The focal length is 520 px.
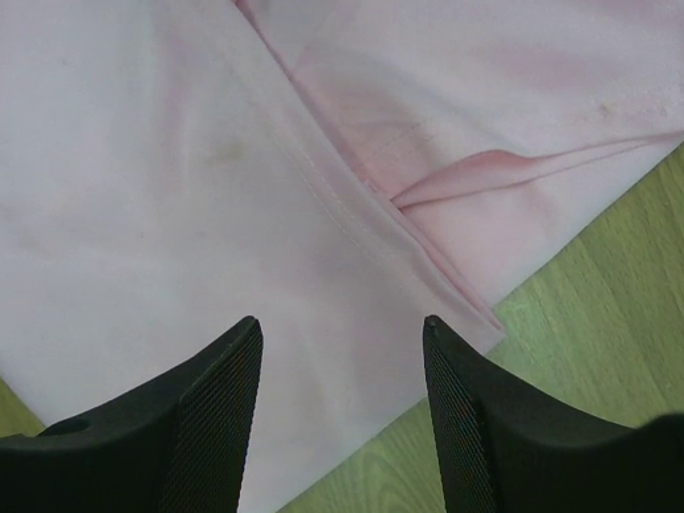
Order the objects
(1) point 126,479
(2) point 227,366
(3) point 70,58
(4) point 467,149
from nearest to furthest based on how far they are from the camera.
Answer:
(1) point 126,479, (2) point 227,366, (4) point 467,149, (3) point 70,58

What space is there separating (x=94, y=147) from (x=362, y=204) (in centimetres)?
12.1

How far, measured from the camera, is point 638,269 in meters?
0.208

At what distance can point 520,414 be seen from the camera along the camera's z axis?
78mm

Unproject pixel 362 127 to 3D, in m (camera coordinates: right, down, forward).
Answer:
(0.008, -0.050, 0.201)

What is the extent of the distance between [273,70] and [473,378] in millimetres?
151

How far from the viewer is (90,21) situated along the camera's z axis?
220 mm

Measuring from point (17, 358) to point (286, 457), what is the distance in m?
0.126

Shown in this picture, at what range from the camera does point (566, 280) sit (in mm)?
211

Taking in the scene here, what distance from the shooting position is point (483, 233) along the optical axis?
207mm

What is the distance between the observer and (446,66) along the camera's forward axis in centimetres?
19.7

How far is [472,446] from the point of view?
0.085 m

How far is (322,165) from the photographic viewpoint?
0.202 meters

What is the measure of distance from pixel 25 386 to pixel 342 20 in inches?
8.01

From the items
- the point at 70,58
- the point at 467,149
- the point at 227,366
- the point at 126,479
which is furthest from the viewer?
the point at 70,58

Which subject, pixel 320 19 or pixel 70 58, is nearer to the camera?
pixel 320 19

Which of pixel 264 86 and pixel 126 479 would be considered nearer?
pixel 126 479

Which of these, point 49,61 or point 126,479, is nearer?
point 126,479

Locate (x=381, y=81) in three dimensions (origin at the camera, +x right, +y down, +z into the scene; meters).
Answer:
(0.015, -0.067, 0.199)

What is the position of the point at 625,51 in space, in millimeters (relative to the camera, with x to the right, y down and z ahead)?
(105, -76, 189)

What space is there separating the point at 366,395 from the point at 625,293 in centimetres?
11.5

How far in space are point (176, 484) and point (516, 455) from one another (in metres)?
0.054

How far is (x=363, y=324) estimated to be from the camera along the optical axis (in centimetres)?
21.2
